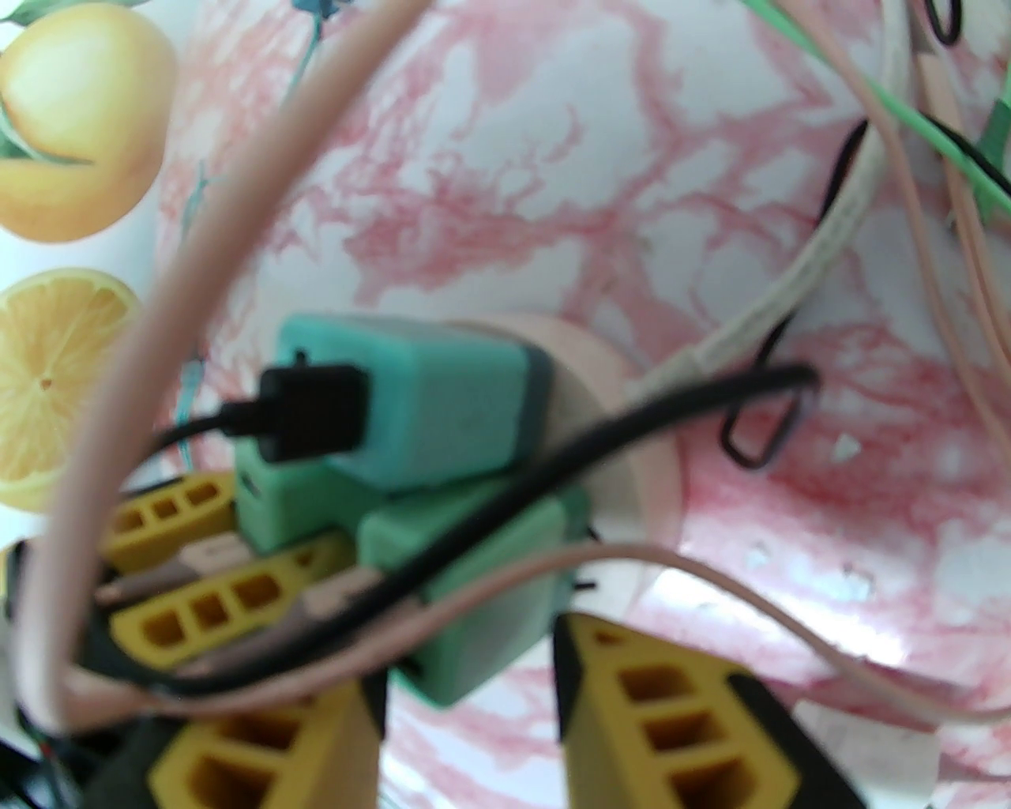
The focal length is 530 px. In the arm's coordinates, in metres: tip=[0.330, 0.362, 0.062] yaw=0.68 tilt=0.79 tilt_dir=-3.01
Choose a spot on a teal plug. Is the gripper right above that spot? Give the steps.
Teal plug: pixel (458, 400)
Going straight down, the gripper lands at: (486, 643)
Gap right in the picture ~ -0.010 m
Gap up in the picture ~ 0.044 m
Picture right, in the arm's axes = (cos(yaw), sin(yaw)) = (cos(0.68), sin(0.68)) = (0.778, 0.629)
Picture up, in the arm's axes = (-sin(yaw), cos(yaw)) = (-0.629, 0.778)
Move = gap right * picture right + gap up * picture up = -0.010 * (0.778, 0.629) + 0.044 * (-0.629, 0.778) = (-0.035, 0.028) m
Goal = tip + move = (0.330, 0.362) + (-0.035, 0.028) = (0.295, 0.390) m
Distance to move = sqrt((-0.035)**2 + 0.028**2) = 0.045 m
Lined up (within 0.02 m)? 0.045 >= 0.02, so no
